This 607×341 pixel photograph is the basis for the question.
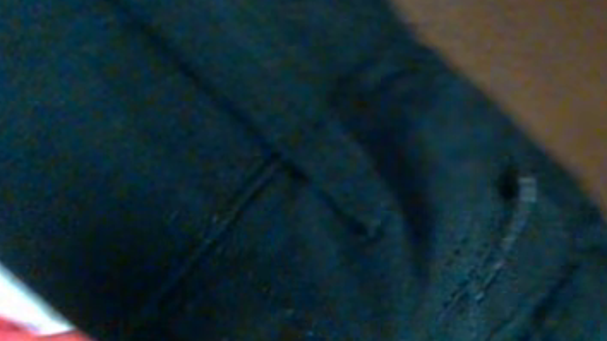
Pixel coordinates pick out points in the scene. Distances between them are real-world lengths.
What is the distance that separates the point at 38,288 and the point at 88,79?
7.2 centimetres

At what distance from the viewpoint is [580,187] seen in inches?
11.78

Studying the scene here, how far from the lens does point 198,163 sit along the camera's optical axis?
20.9cm

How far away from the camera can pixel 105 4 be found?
0.724ft

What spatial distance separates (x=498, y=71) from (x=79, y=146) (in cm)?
21.8

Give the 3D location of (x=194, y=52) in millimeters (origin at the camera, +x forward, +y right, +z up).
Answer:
(222, -41, 45)

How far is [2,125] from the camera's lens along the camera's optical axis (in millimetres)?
192

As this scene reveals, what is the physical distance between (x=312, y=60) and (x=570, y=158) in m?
0.165

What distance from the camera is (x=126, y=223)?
0.196m

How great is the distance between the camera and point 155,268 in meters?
0.195

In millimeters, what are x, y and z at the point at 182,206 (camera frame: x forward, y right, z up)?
(201, -41, -13)

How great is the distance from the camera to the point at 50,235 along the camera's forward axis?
18.9 centimetres

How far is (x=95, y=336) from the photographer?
7.40 inches

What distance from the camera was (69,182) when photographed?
193mm

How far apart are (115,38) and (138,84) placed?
0.066ft

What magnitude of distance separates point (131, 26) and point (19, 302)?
105mm

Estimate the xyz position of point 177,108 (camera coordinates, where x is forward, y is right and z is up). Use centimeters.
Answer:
(21.3, -4.5, 2.3)

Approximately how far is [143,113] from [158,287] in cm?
6.1
